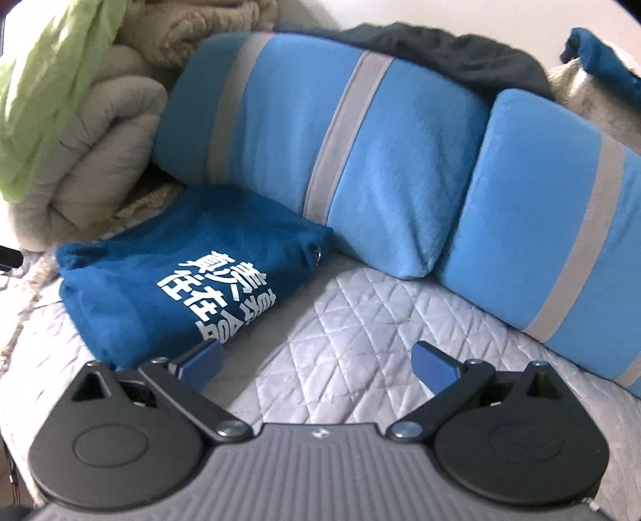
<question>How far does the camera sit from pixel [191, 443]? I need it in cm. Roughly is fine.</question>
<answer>Roughly 5 centimetres.</answer>
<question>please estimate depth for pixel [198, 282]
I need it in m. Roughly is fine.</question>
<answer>Depth: 0.29 metres.</answer>
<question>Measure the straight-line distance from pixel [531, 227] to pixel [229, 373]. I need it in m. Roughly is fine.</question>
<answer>Somewhere around 0.40 metres.</answer>
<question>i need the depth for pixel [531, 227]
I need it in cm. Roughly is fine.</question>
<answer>I'd estimate 30 centimetres.</answer>
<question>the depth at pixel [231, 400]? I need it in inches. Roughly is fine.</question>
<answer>About 10 inches from the camera.</answer>
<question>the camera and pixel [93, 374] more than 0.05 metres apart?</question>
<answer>Yes</answer>
